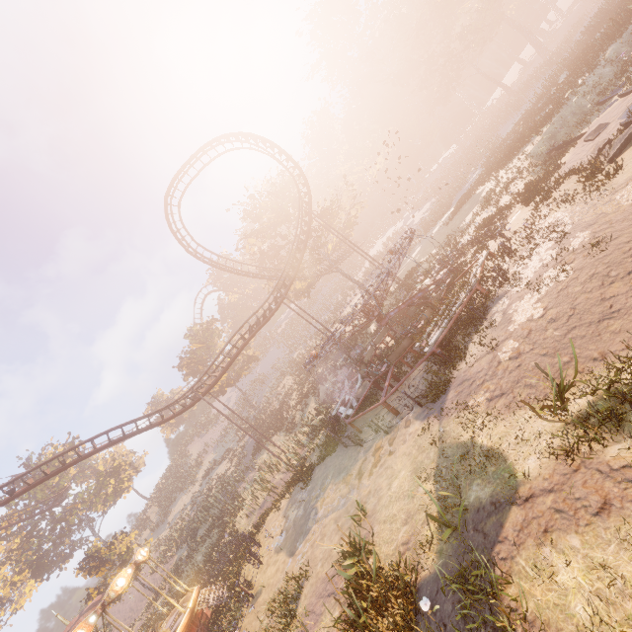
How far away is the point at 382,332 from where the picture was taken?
21609mm

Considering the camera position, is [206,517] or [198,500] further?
[198,500]

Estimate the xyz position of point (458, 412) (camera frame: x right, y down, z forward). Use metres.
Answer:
(4.13, 2.79, 9.14)

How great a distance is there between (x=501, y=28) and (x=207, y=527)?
114 m

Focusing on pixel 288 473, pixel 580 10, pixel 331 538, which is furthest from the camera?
pixel 580 10

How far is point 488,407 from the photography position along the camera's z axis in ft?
27.0

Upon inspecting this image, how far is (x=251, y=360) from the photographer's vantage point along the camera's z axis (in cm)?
4566

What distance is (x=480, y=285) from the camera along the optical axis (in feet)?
41.9

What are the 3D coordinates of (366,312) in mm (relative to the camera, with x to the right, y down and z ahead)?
(2743, -186, 17047)

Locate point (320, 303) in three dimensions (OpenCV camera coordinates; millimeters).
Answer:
(990, -2749, 70375)

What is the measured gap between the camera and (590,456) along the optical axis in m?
5.29

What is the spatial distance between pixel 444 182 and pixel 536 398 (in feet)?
182

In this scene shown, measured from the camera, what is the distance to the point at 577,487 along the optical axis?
5.00 m

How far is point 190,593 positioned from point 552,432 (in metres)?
21.3

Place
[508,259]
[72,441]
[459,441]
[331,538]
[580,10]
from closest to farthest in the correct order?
[459,441], [331,538], [508,259], [72,441], [580,10]

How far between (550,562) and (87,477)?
71929 millimetres

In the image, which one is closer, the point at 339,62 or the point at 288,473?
the point at 288,473

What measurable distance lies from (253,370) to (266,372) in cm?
1218

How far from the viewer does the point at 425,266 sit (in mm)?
27406

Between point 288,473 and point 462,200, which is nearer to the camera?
point 288,473

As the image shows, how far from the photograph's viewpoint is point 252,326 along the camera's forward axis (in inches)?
1078

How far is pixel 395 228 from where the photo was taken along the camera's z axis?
60812mm

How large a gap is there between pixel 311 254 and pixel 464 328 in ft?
81.8
